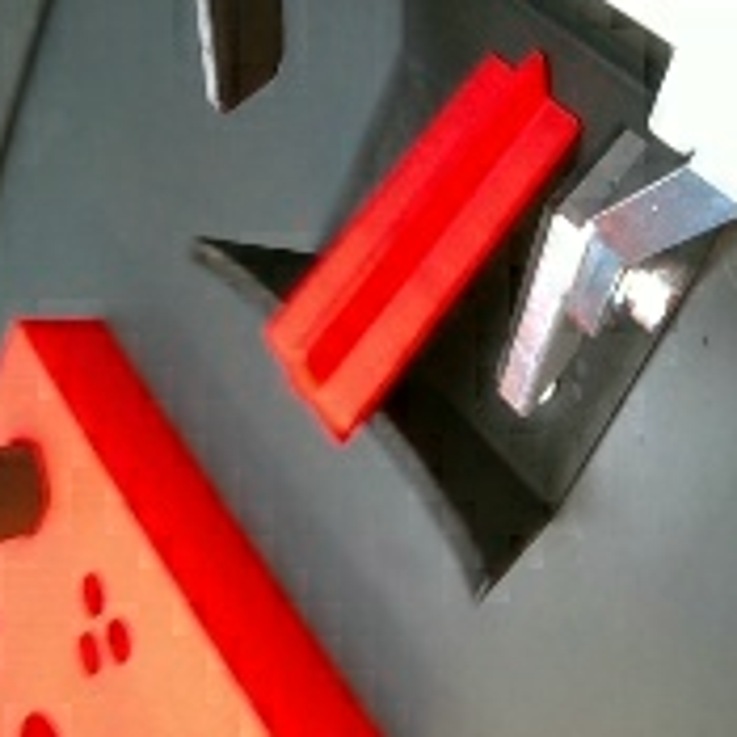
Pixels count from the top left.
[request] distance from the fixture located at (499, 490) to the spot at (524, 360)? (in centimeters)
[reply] 9.0
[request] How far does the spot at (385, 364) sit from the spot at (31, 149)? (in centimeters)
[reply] 28.6
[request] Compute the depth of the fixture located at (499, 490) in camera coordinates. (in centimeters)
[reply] 21.3
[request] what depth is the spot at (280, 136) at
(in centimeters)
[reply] 28.3
